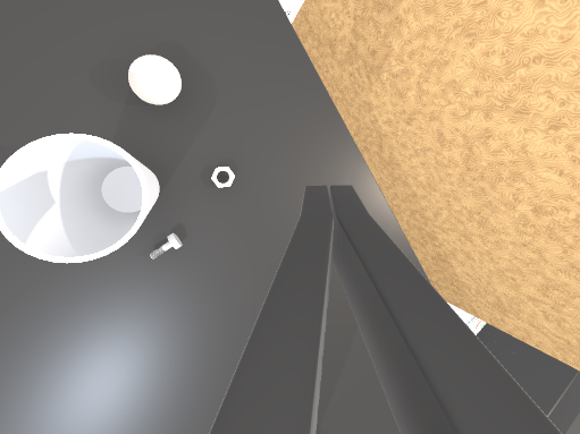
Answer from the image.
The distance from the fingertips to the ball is nineteen centimetres.
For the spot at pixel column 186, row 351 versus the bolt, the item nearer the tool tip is the bolt.
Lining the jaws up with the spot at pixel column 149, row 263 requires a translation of fifteen centimetres to the left and twelve centimetres down.
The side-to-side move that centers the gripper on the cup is seventeen centimetres to the left.
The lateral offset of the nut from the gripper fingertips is eight centimetres to the left.
